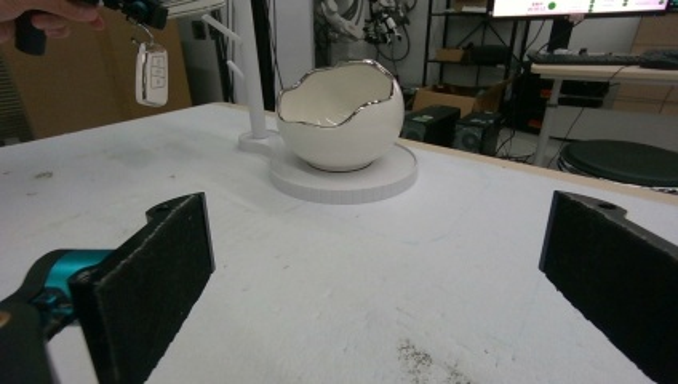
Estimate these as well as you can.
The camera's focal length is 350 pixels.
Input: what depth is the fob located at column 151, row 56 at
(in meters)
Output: 0.350
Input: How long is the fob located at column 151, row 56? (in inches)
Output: 2.5
